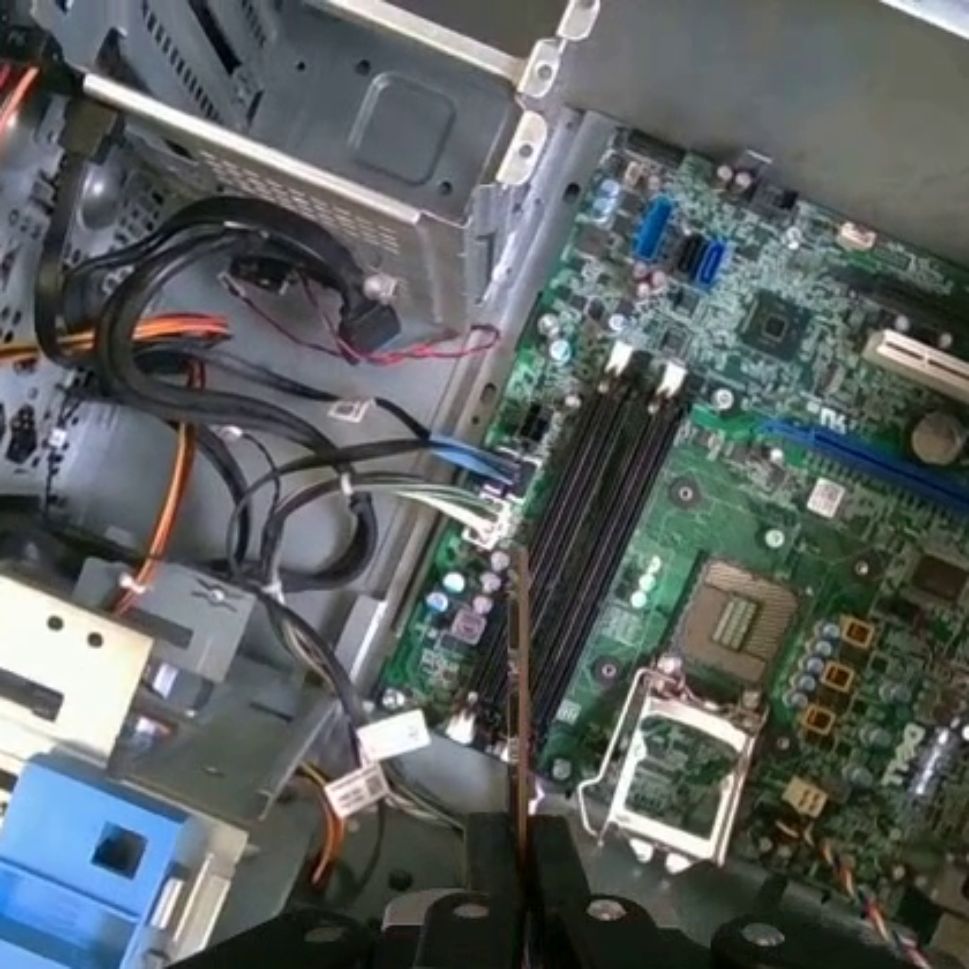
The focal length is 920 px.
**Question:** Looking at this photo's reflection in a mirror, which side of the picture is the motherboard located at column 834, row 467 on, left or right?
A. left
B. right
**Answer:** A.

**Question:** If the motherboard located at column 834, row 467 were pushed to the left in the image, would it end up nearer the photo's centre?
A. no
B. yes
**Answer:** B.

